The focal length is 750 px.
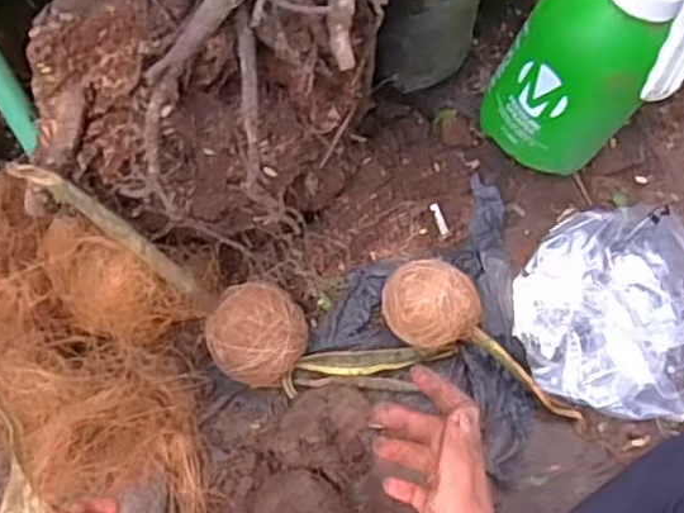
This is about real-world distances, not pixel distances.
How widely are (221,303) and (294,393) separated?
106 millimetres

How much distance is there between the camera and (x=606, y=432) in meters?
0.663

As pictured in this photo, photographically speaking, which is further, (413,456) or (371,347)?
(371,347)

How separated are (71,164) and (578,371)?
453 mm

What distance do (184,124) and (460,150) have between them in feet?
1.032

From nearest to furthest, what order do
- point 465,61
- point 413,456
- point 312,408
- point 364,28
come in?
point 413,456 < point 364,28 < point 312,408 < point 465,61

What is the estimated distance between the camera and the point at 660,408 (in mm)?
648

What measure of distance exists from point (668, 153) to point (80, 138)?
0.598 m

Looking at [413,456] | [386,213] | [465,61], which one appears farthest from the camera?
[465,61]

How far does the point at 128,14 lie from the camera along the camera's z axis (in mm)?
524

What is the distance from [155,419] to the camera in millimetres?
633

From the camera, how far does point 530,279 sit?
0.724 metres

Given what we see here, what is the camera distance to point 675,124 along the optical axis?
82.3 cm

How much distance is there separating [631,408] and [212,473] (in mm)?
366

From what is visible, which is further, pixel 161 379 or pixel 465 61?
pixel 465 61

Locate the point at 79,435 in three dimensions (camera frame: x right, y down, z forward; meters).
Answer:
(-0.204, 0.139, 0.587)

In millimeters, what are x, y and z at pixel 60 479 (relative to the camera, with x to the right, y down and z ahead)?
(-215, 171, 578)

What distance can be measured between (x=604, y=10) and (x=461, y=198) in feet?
0.728

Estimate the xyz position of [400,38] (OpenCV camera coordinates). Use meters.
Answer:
(0.056, -0.207, 0.721)

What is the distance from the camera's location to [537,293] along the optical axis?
719mm

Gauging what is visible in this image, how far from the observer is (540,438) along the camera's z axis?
65.5cm

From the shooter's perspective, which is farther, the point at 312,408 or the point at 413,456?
the point at 312,408

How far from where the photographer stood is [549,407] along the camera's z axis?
0.660 m
